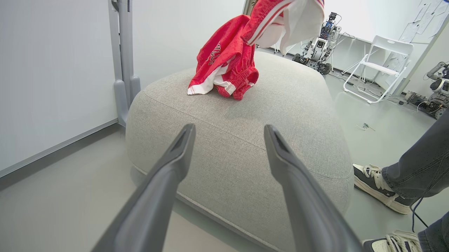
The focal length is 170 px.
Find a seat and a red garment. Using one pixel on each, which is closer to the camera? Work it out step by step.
Seat: at (400, 47), depth ~ 169.3 cm
Red garment: at (226, 70), depth ~ 38.0 cm
Comparison: 38.0 < 169.3
Answer: red garment
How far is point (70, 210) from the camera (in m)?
0.44
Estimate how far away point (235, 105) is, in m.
0.40
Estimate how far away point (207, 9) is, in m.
0.91
